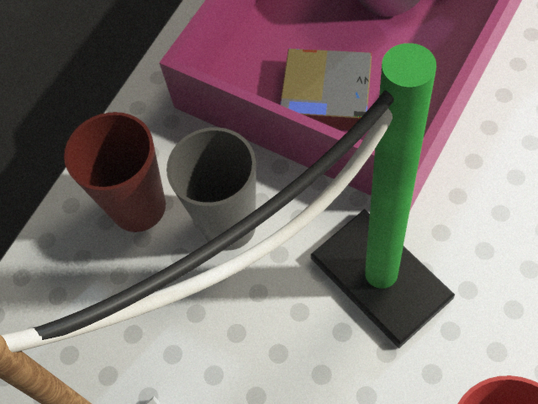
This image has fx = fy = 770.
Is the surface at (444, 12) at a shallower depth than the cup at (214, 178)? (yes/no) no
Tell me the distance from the viewpoint to the surface at (414, 216). 0.705 metres
The box at (327, 85) — depth? 0.744 metres
Would you say the surface at (450, 300) lies more than 0.4 metres from where the camera is? (yes/no) yes
